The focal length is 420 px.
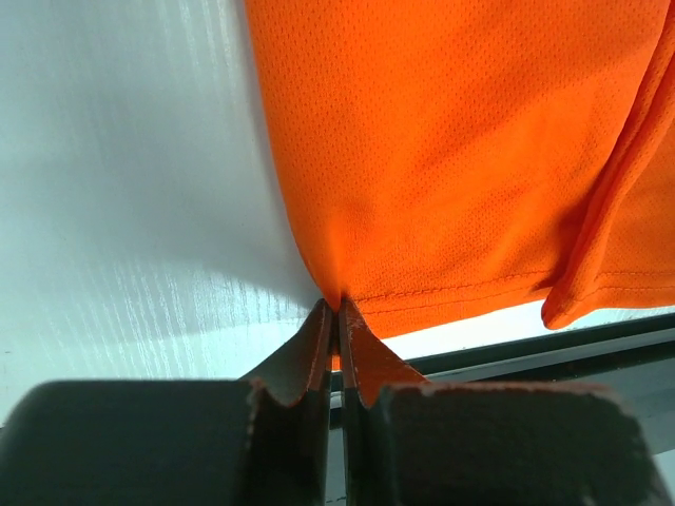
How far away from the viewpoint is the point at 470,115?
0.124 meters

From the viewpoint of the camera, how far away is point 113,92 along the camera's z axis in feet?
0.326

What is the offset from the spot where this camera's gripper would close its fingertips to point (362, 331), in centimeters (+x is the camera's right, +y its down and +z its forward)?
(0.9, 0.1, -4.1)

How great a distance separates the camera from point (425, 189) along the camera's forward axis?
13.2cm

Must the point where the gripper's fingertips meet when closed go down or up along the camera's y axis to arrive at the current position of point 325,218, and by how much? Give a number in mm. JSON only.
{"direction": "up", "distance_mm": 30}

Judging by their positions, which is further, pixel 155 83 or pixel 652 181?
pixel 652 181

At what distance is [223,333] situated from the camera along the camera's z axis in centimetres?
15.3

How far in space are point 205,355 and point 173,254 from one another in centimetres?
4.7

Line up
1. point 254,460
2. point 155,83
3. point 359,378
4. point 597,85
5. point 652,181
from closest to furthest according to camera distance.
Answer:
1. point 254,460
2. point 359,378
3. point 155,83
4. point 597,85
5. point 652,181

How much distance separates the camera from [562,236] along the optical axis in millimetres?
160

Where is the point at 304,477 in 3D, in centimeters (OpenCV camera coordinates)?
(-0.4, 3.2, 6.2)

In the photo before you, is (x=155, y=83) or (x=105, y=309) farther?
(x=105, y=309)

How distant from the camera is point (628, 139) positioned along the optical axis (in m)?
0.140

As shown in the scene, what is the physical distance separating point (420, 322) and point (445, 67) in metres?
0.090

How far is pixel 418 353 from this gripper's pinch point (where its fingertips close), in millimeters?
59

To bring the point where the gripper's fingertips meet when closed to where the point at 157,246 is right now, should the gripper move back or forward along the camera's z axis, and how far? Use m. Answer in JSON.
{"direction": "back", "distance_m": 0.023}

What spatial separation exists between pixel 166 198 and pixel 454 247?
0.317ft

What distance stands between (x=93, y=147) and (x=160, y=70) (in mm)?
27

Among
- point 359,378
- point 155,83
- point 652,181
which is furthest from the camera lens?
point 652,181

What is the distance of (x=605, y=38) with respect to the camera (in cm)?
12.0

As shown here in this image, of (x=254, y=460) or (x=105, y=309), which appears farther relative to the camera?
(x=105, y=309)

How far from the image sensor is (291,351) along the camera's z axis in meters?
0.095

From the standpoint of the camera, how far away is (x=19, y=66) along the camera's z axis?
0.092 metres

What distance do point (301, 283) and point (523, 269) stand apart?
89mm

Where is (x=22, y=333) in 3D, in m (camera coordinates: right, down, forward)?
(-0.100, 0.023, 0.132)

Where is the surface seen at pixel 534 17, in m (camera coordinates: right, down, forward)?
(0.056, -0.068, 0.113)

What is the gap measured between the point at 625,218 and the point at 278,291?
141 mm
